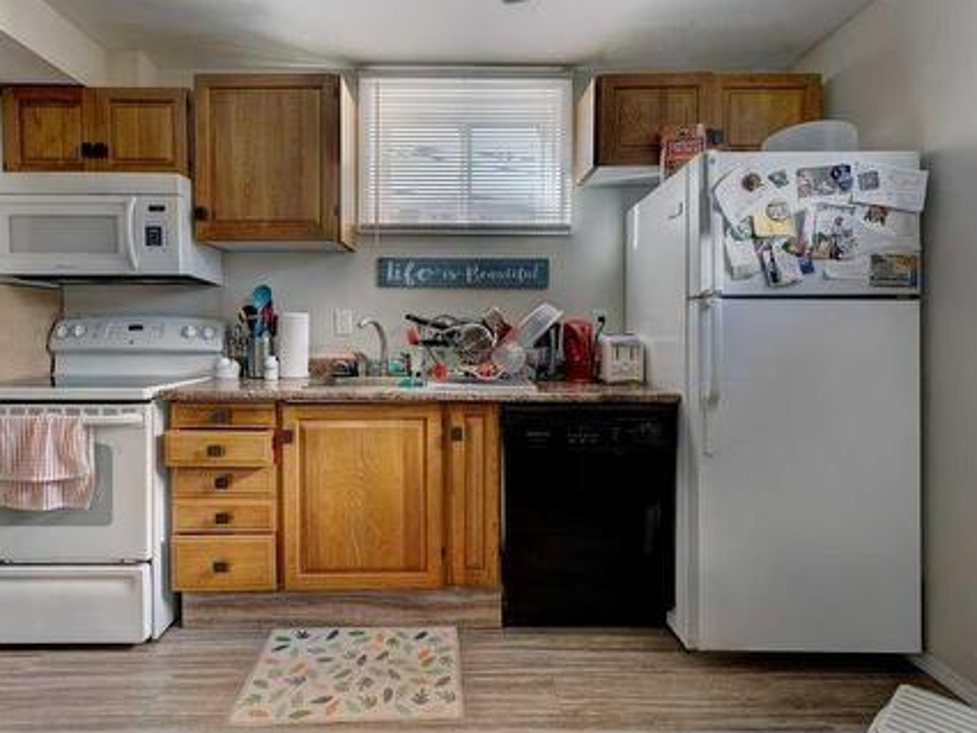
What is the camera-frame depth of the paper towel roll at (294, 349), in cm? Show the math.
Opposite edges: (294, 311), (294, 379)
Physical size across the line of sight ~ 29.5 cm
Apparent size = 379 - 311 = 68 px
Focal length ~ 650 px
Distance = focal length * physical size / apparent size = 650 * 29.5 / 68 = 282.0 cm
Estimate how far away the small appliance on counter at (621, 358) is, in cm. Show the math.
Opposite edges: (621, 333), (621, 383)
Physical size across the line of sight ~ 20.0 cm
Apparent size = 383 - 333 = 50 px
Distance = focal length * physical size / apparent size = 650 * 20.0 / 50 = 260.0 cm
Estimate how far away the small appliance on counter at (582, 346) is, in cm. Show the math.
Opposite edges: (579, 317), (580, 382)
Physical size across the line of sight ~ 28.3 cm
Apparent size = sqrt((580 - 579)**2 + (382 - 317)**2) = 65 px
Distance = focal length * physical size / apparent size = 650 * 28.3 / 65 = 283.0 cm
